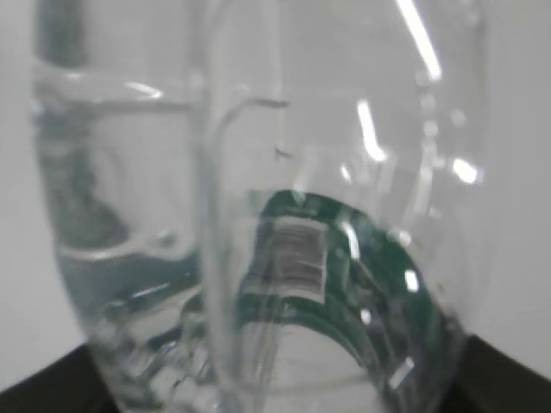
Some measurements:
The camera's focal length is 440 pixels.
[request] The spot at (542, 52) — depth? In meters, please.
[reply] 0.264 meters
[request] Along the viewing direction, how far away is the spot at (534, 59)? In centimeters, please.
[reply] 26.7 centimeters
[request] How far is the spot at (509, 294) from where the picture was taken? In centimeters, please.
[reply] 28.1 centimeters
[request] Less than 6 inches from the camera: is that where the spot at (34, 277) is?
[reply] no
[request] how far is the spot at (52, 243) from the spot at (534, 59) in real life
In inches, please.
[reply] 13.7 inches
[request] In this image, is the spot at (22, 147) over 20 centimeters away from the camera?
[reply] yes
